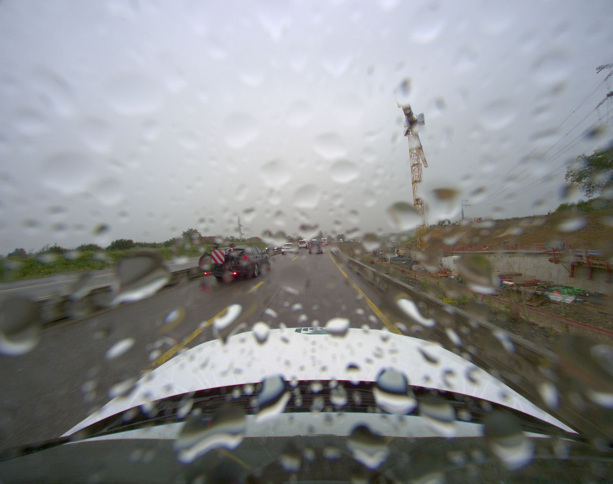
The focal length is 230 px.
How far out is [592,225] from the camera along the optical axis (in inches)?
1356

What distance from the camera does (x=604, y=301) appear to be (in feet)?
62.7

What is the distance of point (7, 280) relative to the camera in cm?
1338

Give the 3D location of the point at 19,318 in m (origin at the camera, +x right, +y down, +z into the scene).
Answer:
(-5.40, 1.42, 4.25)

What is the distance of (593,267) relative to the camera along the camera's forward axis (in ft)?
88.1

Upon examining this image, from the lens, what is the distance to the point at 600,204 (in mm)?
37727

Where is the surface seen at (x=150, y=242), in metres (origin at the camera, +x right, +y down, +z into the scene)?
(-12.48, 0.13, 17.83)

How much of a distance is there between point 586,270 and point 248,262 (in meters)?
40.3

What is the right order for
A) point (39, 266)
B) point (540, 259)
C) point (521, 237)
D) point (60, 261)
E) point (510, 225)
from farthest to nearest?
point (510, 225) → point (521, 237) → point (540, 259) → point (60, 261) → point (39, 266)

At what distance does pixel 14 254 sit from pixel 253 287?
80.6ft

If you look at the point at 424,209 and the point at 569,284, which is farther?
the point at 424,209

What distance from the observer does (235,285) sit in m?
8.27

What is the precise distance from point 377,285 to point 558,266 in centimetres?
4027

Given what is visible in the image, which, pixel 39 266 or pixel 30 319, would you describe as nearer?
pixel 30 319

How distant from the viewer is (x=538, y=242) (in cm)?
3934

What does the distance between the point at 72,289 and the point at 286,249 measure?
64.4 ft

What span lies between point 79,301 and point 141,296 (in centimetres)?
208

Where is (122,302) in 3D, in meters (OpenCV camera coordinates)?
(-5.14, 1.66, 6.27)

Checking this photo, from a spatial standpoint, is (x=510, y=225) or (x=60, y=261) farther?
(x=510, y=225)

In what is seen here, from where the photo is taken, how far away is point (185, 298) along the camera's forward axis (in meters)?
7.69

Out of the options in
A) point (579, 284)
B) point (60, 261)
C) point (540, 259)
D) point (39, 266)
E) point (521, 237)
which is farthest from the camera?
point (521, 237)

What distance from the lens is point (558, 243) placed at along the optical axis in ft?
102

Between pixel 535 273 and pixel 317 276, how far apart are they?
137 feet
